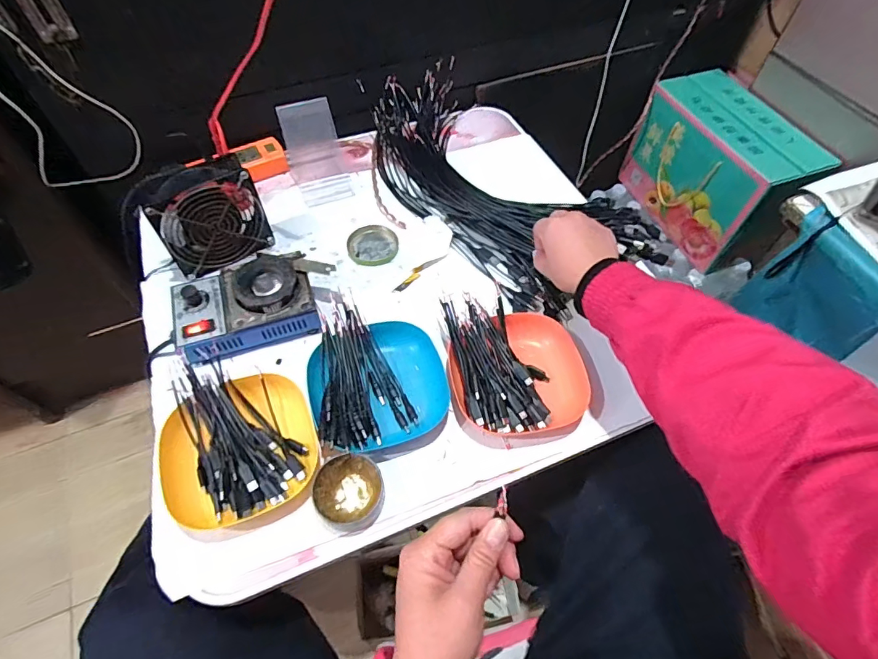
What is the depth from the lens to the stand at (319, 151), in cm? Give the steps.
Edge pixels: (298, 102), (327, 203)
True size across the line of sight ~ 15.0 cm
Size in pixels = sqrt((327 - 298)**2 + (203 - 102)**2) = 105 px
Focal length ~ 470 px
Distance from the camera = focal length * true size / size in pixels = 470 * 15.0 / 105 = 67.1 cm
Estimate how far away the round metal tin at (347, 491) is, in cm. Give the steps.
Edge pixels: (348, 452), (347, 529)
True size across the line of sight ~ 7.1 cm
Size in pixels = sqrt((348 - 347)**2 + (529 - 452)**2) = 77 px
Distance from the camera = focal length * true size / size in pixels = 470 * 7.1 / 77 = 43.3 cm
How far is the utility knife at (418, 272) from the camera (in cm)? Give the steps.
Edge pixels: (397, 292), (447, 252)
True size across the line of sight ~ 8.2 cm
Size in pixels = sqrt((447 - 397)**2 + (292 - 252)**2) = 64 px
Distance from the camera = focal length * true size / size in pixels = 470 * 8.2 / 64 = 60.2 cm
